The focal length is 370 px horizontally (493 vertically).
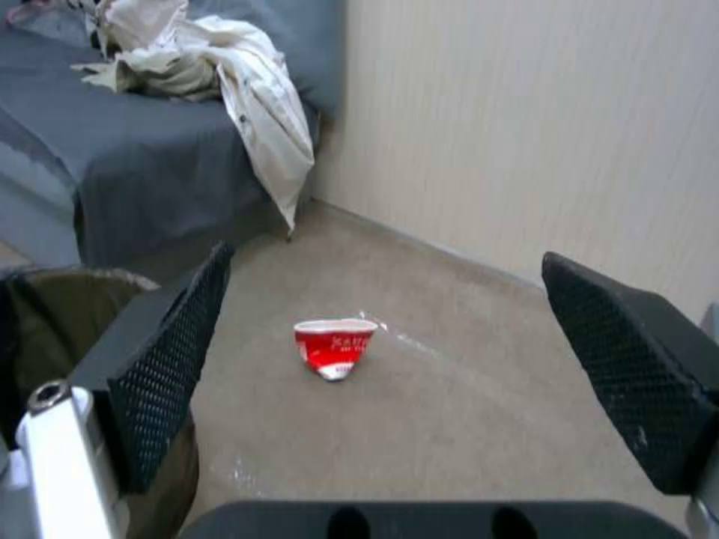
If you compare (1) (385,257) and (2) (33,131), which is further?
(1) (385,257)

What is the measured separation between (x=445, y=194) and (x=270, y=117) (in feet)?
1.79

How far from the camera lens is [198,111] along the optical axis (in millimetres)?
866

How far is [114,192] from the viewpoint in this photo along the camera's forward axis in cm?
64.0

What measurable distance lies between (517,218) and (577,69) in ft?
1.04

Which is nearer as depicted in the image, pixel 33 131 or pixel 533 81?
pixel 33 131

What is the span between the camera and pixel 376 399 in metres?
0.69

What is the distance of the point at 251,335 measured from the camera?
773 millimetres

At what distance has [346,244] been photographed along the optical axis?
1129mm

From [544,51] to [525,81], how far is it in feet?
0.22

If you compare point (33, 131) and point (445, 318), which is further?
point (445, 318)

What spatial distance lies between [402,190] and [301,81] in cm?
39.9

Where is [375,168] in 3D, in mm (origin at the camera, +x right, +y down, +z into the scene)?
(46, -256, 1216)

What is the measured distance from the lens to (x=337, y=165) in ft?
4.17

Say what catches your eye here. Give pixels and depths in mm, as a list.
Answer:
- crushed red-and-white cup (334, 349): 719 mm

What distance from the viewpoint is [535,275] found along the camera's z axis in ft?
3.59

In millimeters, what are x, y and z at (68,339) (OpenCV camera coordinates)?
(-334, 57, 415)

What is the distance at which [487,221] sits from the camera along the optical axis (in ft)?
3.63
